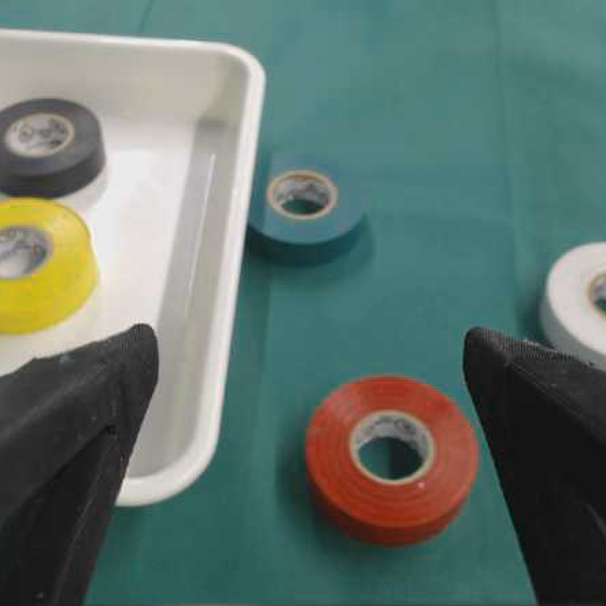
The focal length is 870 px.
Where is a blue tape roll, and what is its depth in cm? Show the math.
Pixel: (291, 236)
Endpoints: (258, 194), (358, 235)
Size in pixels = sqrt((358 - 258)^2 + (235 - 194)^2) = 108 px
Actual size ≈ 5.8 cm
Depth = focal length * actual size / size in pixels = 870 * 5.8 / 108 = 46.7 cm
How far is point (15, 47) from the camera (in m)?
0.50
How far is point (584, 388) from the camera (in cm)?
11.9
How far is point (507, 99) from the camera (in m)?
0.55
